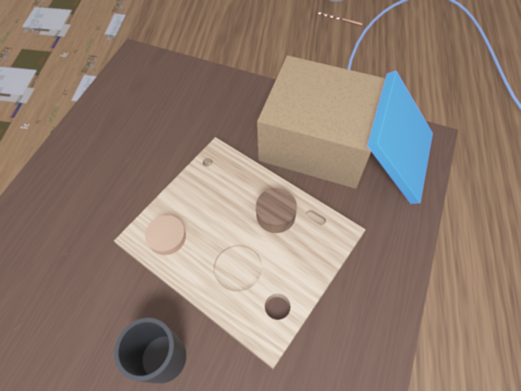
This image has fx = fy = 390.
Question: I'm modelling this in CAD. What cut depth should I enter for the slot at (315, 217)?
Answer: 0.005 m

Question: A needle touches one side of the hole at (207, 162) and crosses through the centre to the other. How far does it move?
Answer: 0.009 m

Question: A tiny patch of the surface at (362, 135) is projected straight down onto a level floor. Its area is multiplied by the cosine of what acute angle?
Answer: 0 degrees

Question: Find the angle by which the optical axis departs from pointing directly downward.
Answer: 29 degrees

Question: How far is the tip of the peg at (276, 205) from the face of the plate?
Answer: 0.017 m

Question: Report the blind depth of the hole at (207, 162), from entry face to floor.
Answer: 0.010 m

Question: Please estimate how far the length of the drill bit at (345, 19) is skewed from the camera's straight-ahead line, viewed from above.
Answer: 64 degrees

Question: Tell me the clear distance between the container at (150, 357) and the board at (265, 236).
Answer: 0.024 m

